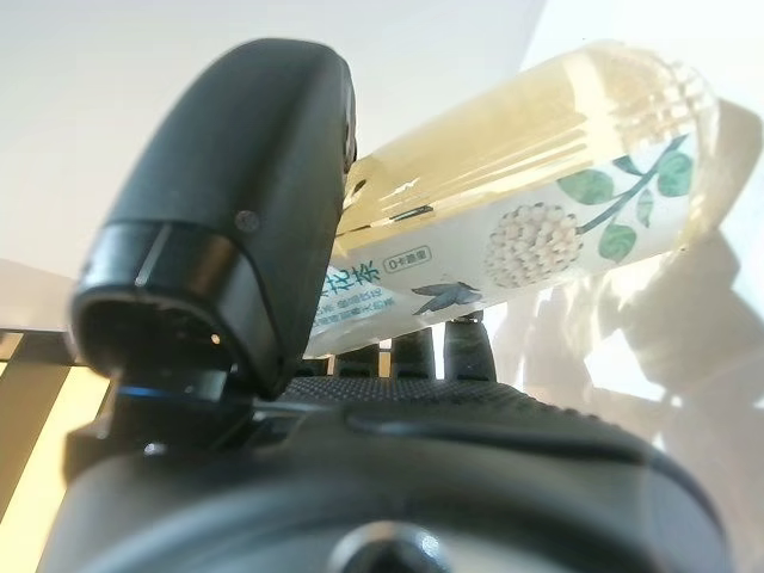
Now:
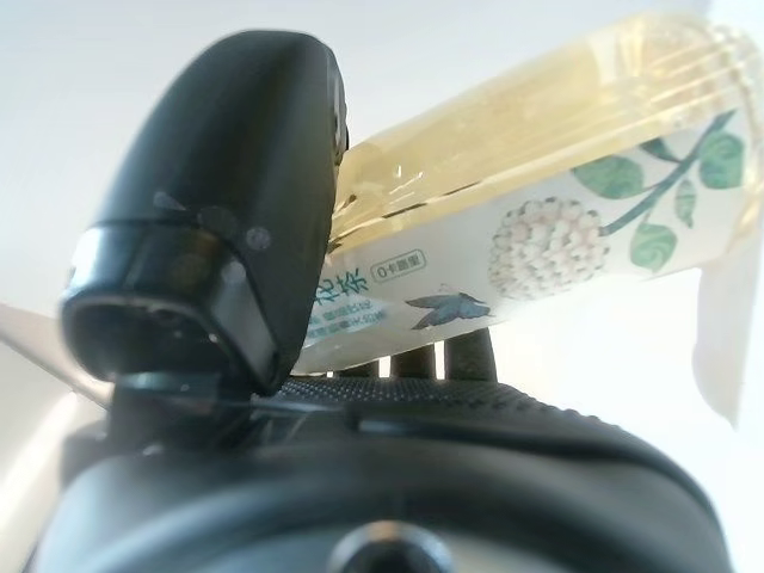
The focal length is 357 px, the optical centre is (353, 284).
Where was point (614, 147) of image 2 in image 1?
moved
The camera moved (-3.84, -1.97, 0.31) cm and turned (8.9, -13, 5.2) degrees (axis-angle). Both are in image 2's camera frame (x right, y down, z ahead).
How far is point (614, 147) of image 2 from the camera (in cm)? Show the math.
In image 1: it moved, so can't triangulate
Depth ~ 7.0 cm
